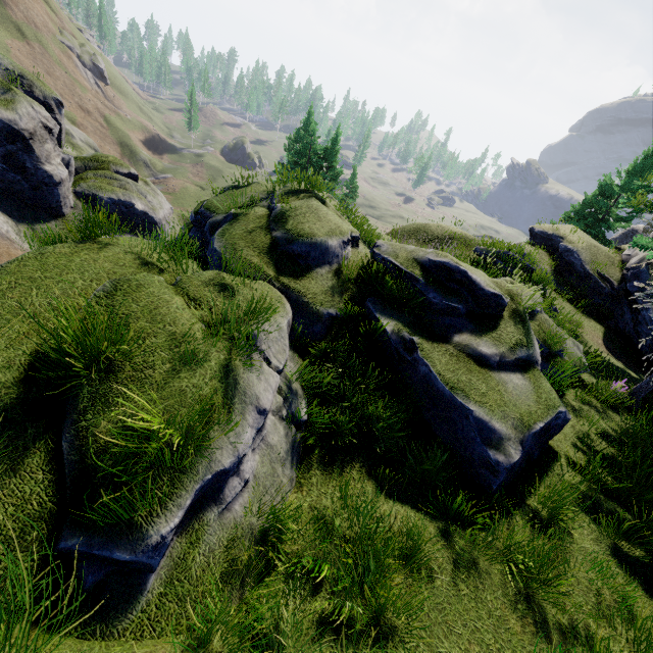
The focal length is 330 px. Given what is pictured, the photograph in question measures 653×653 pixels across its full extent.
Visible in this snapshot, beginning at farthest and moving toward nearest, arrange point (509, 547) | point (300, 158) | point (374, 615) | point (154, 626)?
1. point (300, 158)
2. point (509, 547)
3. point (374, 615)
4. point (154, 626)

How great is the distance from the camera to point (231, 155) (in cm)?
7969

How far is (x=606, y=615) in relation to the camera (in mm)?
4539

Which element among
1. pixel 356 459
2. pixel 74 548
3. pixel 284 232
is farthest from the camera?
pixel 284 232

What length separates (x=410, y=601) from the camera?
4.10 meters

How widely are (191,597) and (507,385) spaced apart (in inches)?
246

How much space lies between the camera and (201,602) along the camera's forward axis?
3432mm

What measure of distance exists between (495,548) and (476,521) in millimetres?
430

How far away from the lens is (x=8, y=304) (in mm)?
4004

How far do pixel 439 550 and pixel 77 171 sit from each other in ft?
73.4

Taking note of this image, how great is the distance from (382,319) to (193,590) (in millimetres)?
5550

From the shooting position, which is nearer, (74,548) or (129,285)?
(74,548)

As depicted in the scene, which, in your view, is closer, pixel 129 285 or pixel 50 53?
pixel 129 285

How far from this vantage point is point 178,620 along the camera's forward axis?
3.20 meters

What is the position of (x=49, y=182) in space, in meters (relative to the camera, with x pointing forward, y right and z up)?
(13.80, -11.71, 6.10)

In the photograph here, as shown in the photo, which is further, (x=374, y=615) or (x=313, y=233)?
(x=313, y=233)

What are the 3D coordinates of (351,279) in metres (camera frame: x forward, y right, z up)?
(8.88, 0.68, 1.29)

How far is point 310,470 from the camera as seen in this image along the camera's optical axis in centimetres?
588

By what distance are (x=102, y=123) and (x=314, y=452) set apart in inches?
3094

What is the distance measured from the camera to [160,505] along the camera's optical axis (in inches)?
122

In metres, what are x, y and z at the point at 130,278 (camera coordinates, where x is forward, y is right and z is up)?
(4.81, -2.89, 0.71)

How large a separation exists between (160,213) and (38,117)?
690cm

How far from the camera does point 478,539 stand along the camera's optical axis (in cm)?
477
